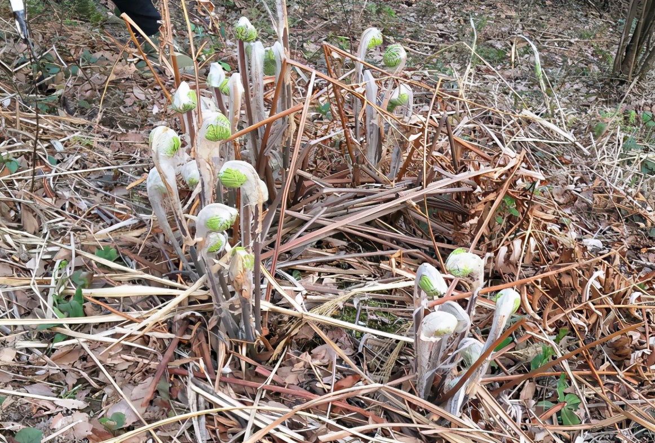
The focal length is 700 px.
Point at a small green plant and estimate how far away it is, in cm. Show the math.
Position in the image: (568, 406)
Endpoints: (559, 377), (572, 425)
Size in pixels = sqrt((572 - 559)^2 + (425 - 377)^2) = 50 px
Real size ≈ 6.8 cm
Distance = focal length * real size / size in pixels = 700 * 6.8 / 50 = 95.2 cm
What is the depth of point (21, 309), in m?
0.96
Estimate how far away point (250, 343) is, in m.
0.90
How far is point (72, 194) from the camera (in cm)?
114.6
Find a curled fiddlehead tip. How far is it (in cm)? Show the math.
Position in the image: (464, 264)
Endpoints: (446, 260), (483, 269)
Size in pixels = sqrt((483 - 446)^2 + (269 - 260)^2) = 38 px
Real size ≈ 4.2 cm
Distance = focal length * real size / size in pixels = 700 * 4.2 / 38 = 77.4 cm
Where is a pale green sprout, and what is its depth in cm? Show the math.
Position in the image: (214, 246)
Endpoints: (210, 203), (230, 337)
Size in pixels = sqrt((230 - 210)^2 + (337 - 203)^2) = 135 px
Real size ≈ 15.2 cm
Distance = focal length * real size / size in pixels = 700 * 15.2 / 135 = 78.8 cm
